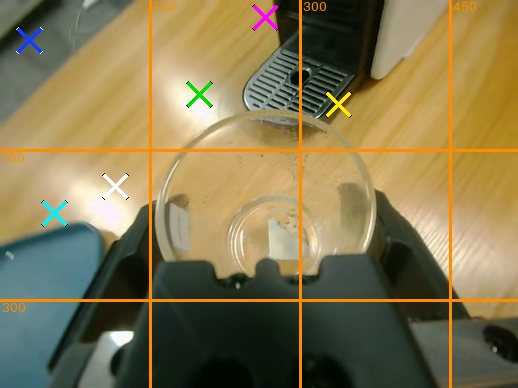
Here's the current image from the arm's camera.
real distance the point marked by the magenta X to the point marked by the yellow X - 0.18 metres.
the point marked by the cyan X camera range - 0.26 metres.
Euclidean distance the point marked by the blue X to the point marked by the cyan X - 3.26 metres.
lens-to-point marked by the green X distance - 0.27 metres.
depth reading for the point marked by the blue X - 2.20 metres.
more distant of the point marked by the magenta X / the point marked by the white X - The point marked by the magenta X.
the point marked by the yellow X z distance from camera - 0.21 metres.
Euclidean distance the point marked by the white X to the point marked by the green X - 0.14 metres.
